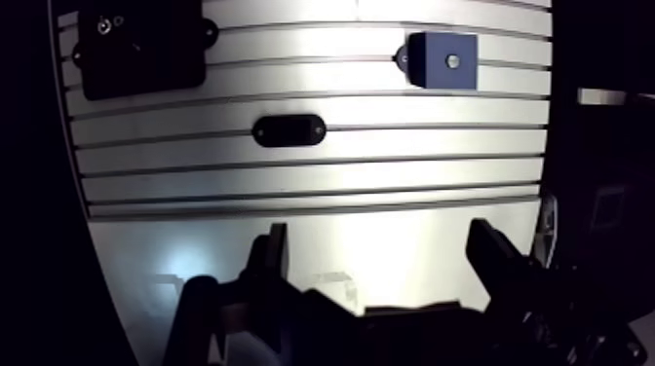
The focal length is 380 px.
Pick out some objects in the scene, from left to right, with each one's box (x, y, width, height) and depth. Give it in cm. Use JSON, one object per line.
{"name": "black oval plastic part", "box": [72, 43, 12, 25], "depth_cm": 46.6}
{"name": "black oval plastic part", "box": [203, 18, 16, 31], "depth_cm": 47.2}
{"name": "black oval plastic part", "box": [251, 115, 76, 33], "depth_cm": 51.6}
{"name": "blue box", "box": [407, 32, 71, 58], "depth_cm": 43.5}

